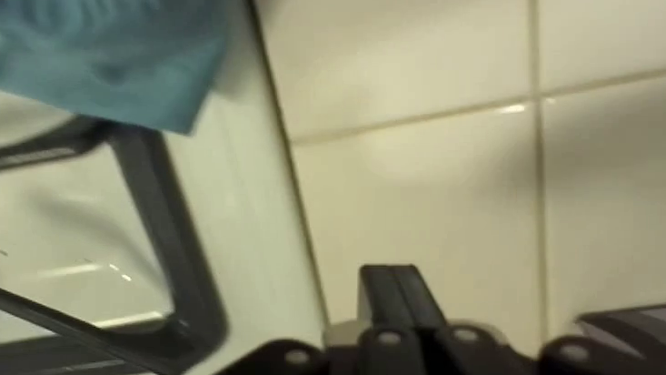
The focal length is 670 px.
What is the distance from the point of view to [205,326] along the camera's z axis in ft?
0.882

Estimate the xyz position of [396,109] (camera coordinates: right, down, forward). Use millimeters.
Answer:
(21, -26, 230)

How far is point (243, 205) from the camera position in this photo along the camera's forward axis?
25.0 cm

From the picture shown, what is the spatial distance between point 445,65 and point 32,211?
6.52 inches

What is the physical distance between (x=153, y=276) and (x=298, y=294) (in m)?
0.061

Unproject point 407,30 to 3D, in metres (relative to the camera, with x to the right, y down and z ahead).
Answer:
(0.023, -0.049, 0.217)

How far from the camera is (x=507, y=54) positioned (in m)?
0.222

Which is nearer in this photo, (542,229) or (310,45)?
(310,45)

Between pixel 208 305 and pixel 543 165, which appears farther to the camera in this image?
pixel 208 305

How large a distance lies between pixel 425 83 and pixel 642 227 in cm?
10.1

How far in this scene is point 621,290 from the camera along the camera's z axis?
270 mm

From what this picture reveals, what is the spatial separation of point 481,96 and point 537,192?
4.5 cm

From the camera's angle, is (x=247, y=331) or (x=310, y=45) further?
(x=247, y=331)

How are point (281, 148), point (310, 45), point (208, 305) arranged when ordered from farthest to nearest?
point (208, 305), point (281, 148), point (310, 45)

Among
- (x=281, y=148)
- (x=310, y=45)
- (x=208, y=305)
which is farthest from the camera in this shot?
(x=208, y=305)

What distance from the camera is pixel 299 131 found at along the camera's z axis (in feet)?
0.766

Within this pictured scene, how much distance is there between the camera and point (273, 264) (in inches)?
10.38

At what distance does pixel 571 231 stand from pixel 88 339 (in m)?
0.186

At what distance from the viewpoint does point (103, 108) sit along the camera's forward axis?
0.186 m

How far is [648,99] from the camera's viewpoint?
23.1 cm

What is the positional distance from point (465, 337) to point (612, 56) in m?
0.133

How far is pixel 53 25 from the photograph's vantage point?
0.145 metres

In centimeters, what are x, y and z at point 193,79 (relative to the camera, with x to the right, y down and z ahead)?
(-3.9, -3.0, 18.4)
